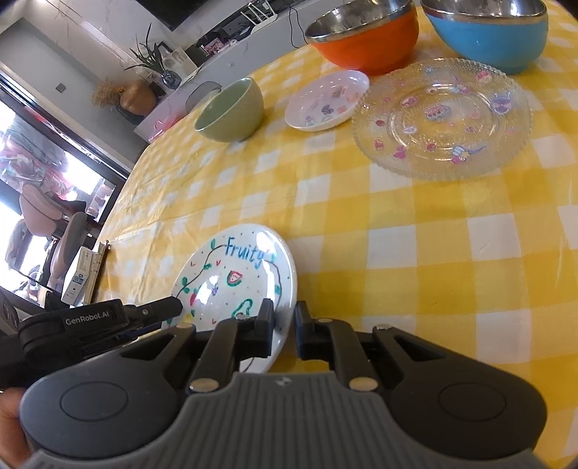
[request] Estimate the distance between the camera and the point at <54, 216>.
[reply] around 1238 mm
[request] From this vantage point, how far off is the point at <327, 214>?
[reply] around 189 mm
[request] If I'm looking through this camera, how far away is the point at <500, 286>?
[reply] around 102 mm
